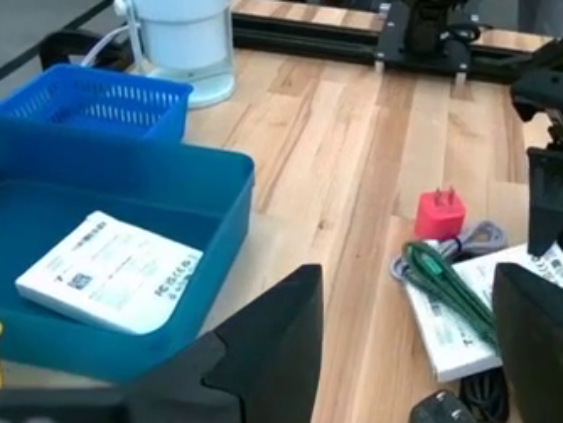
Tell me if the red plug near column 440, row 208 would slide into a 0.058 metres opening without touching the sides.
Answer: Yes.
Tell me how far into the scene the red plug near column 440, row 208 sits, measured from the camera. (Unit: m) Just the number.
Answer: 0.452
